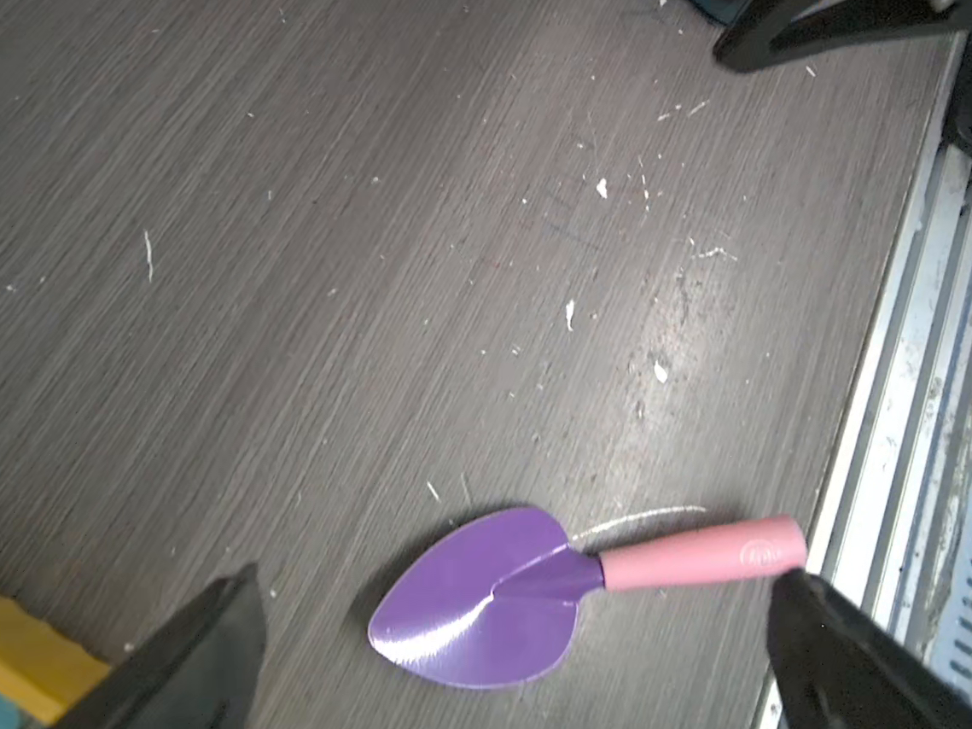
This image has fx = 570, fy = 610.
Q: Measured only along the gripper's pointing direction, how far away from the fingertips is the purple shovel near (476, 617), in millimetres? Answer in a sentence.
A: The purple shovel near (476, 617) is 106 mm ahead.
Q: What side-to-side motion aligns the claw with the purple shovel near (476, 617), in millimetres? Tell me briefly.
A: 13 mm to the left or so.
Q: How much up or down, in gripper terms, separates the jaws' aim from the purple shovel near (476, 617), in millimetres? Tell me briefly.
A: 155 mm down.
